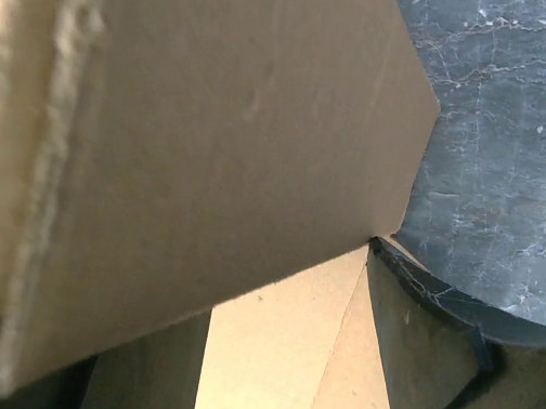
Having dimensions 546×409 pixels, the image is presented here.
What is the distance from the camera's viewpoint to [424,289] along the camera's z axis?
0.095 m

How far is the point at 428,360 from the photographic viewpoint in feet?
0.265

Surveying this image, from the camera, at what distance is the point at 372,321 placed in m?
0.212

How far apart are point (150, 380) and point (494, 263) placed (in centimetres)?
15.7

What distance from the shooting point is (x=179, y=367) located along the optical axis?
0.334 ft

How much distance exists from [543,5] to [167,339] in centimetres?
18.5

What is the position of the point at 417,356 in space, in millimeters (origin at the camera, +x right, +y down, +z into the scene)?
(30, 32, 87)

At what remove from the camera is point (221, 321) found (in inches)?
10.13

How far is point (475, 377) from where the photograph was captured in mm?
59

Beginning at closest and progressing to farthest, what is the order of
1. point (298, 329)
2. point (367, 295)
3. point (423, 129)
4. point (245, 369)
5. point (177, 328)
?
point (177, 328) < point (423, 129) < point (367, 295) < point (298, 329) < point (245, 369)

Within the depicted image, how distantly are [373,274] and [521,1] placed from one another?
131 mm

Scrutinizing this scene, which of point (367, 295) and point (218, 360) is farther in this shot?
point (218, 360)

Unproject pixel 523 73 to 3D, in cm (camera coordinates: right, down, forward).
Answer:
(10.4, -5.5, 16.8)

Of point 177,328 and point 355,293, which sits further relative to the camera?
point 355,293

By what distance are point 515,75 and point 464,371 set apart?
0.151m

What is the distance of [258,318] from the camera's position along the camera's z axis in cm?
24.4

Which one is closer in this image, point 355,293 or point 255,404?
point 355,293

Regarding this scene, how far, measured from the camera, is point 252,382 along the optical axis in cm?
25.1

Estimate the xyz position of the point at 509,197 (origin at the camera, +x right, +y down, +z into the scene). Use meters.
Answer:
(0.102, -0.003, 0.175)

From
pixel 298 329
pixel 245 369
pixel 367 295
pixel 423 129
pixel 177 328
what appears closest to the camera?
pixel 177 328

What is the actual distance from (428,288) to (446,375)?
2.7 cm

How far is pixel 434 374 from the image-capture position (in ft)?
0.251
